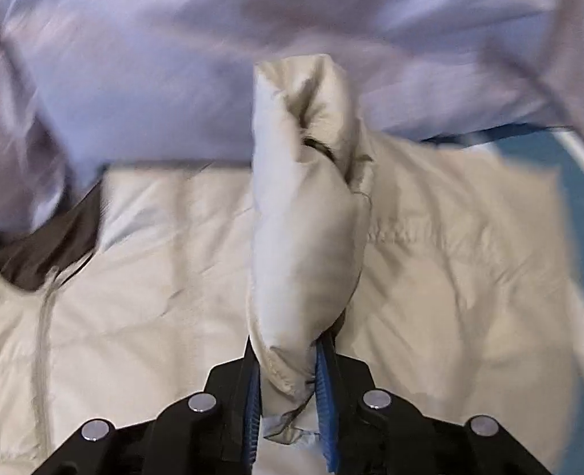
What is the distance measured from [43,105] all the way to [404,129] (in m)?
0.316

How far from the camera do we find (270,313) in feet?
0.362

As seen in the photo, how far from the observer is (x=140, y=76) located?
0.737ft

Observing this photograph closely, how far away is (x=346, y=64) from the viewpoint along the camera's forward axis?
0.261 metres

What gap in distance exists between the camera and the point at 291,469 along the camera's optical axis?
6.43 inches

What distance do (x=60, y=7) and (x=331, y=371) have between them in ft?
1.069

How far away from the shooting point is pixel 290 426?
0.121 m

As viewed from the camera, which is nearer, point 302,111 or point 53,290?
point 302,111

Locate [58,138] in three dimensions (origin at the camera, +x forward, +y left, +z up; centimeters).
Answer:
(26.4, 21.4, 9.3)

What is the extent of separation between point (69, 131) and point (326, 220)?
0.856ft

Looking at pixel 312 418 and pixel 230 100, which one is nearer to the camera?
pixel 312 418

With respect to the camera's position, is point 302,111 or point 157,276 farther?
point 157,276

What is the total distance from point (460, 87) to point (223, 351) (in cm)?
29.5

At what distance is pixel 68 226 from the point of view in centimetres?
30.8

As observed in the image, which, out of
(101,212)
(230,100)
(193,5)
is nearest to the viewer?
(193,5)

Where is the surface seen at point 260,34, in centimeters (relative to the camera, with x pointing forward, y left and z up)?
(22.5, 2.2, 14.7)

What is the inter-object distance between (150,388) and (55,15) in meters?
0.310

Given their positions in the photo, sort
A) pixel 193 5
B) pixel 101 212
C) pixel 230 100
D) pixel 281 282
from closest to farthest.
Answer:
pixel 281 282
pixel 193 5
pixel 230 100
pixel 101 212

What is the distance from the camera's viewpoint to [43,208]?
323 mm

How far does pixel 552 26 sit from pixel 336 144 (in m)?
0.341

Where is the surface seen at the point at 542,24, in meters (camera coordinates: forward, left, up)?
(0.227, -0.240, 0.206)

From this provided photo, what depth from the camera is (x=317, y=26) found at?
0.771ft

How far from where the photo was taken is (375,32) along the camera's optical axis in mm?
247
